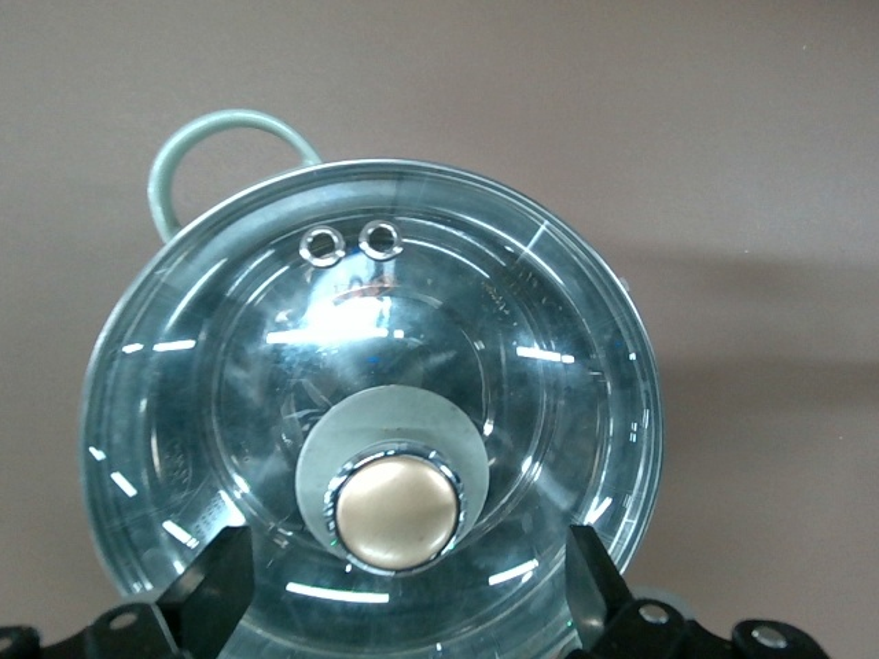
Using the gripper's own axes, the move from the fingertips to the lid near [386, 422] is 0.008 meters to the left, 0.033 meters up and 0.013 meters forward.
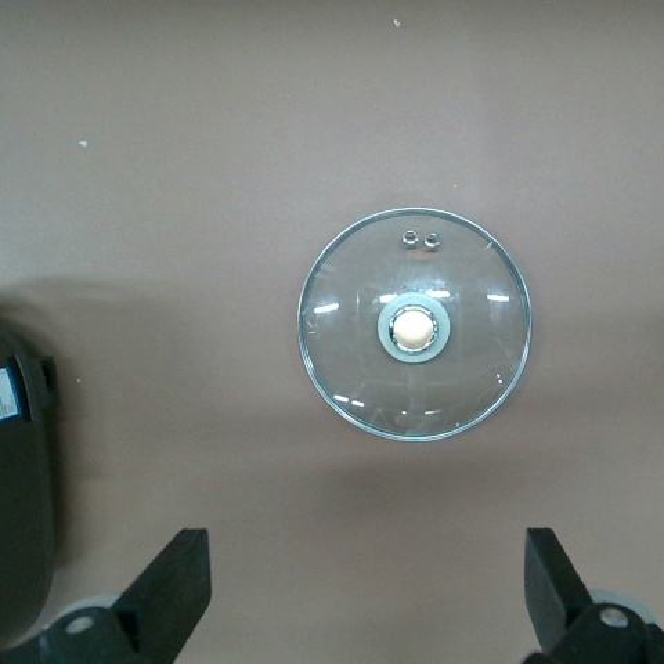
Using the gripper's own axes, the move from the fingertips to the lid near [415, 311] is 0.022 meters to the right, 0.057 meters up and 0.344 meters forward.
